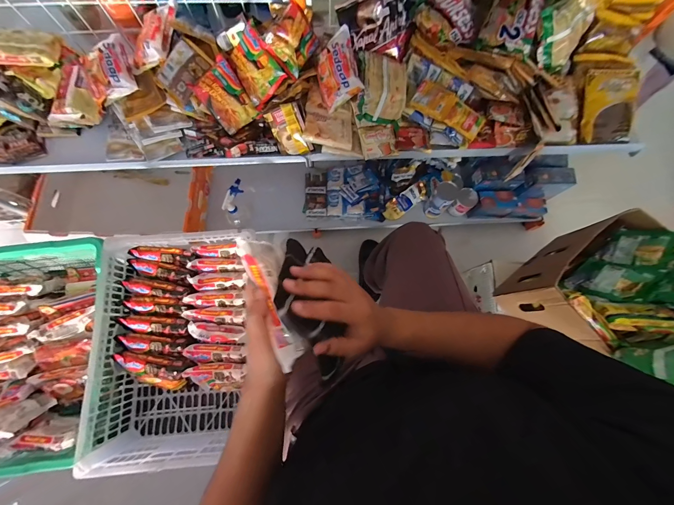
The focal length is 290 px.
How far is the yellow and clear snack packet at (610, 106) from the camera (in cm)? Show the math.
Endpoints: (609, 68), (609, 143)
True span ≈ 18.6 cm
Span in the image = 143 - 68 = 75 px
Distance = focal length · true span / span in the image = 290 · 18.6 / 75 = 71.9 cm
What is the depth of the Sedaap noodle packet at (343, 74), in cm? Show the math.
Endpoints: (345, 25), (330, 112)
True span ≈ 20.1 cm
Span in the image = √((345 - 330)² + (112 - 25)²) = 88 px
Distance = focal length · true span / span in the image = 290 · 20.1 / 88 = 66.2 cm
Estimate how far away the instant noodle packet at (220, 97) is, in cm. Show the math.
Endpoints: (206, 72), (244, 126)
True span ≈ 14.9 cm
Span in the image = √((244 - 206)² + (126 - 72)²) = 66 px
Distance = focal length · true span / span in the image = 290 · 14.9 / 66 = 65.5 cm
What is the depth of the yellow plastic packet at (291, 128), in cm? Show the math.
Endpoints: (280, 104), (299, 155)
True span ≈ 12.6 cm
Span in the image = √((299 - 280)² + (155 - 104)²) = 54 px
Distance = focal length · true span / span in the image = 290 · 12.6 / 54 = 67.7 cm
